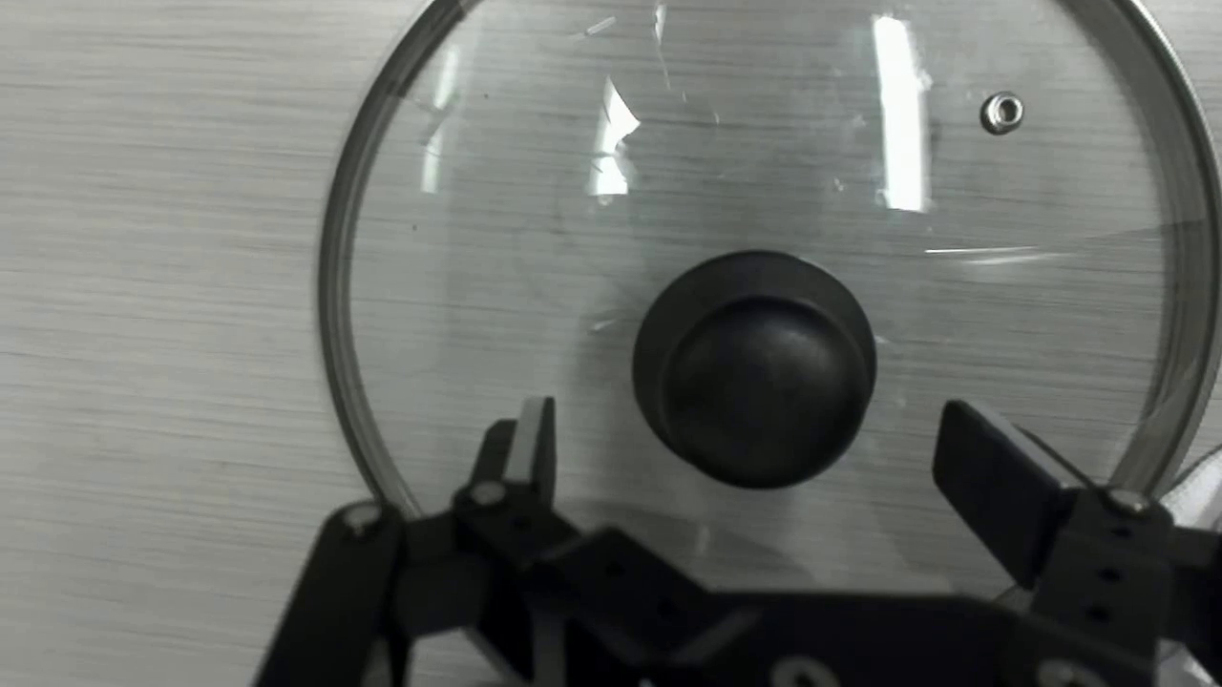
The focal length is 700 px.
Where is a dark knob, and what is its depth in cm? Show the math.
Pixel: (752, 356)
Endpoints: (647, 313), (861, 420)
Size in the image = √((861 - 647)² + (420 - 313)²) = 239 px
True size ≈ 5.7 cm
Distance from the camera = focal length × true size / size in the image = 700 × 5.7 / 239 = 16.7 cm
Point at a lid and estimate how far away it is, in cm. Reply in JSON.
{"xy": [910, 173], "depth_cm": 19.1}
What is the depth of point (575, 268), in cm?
20.8
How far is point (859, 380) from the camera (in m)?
0.16
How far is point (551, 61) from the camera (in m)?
0.19
